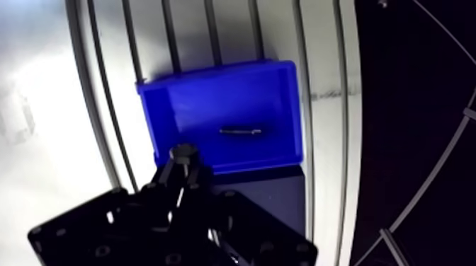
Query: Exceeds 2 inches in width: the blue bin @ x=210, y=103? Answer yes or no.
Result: yes
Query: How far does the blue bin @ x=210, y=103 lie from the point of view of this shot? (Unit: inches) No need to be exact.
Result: approximately 13 inches
